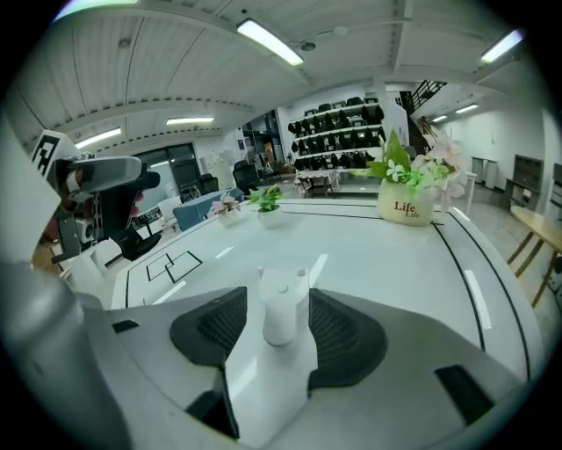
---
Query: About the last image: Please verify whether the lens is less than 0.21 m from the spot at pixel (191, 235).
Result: No.
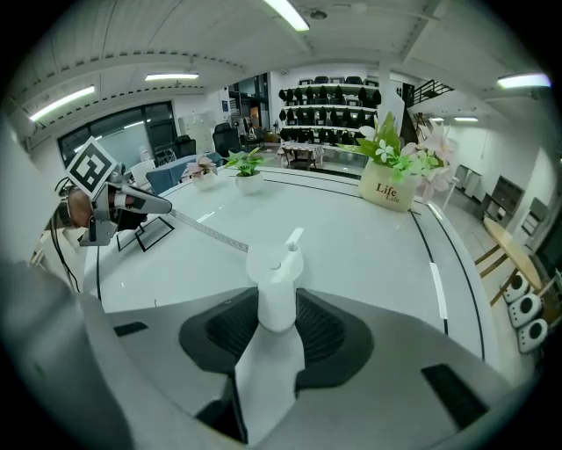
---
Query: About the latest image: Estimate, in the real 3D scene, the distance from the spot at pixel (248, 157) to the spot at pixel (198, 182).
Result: Approximately 0.15 m.
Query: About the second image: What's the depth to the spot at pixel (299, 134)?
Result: Approximately 2.59 m.
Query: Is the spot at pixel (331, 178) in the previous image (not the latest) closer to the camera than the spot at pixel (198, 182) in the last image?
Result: No.
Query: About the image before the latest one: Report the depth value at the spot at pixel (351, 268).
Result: Approximately 0.16 m.
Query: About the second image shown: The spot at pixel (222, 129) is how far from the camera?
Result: Approximately 1.96 m.
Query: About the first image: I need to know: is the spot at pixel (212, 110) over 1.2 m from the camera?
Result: Yes.
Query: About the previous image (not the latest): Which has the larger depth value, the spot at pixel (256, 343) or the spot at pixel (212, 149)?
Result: The spot at pixel (212, 149).
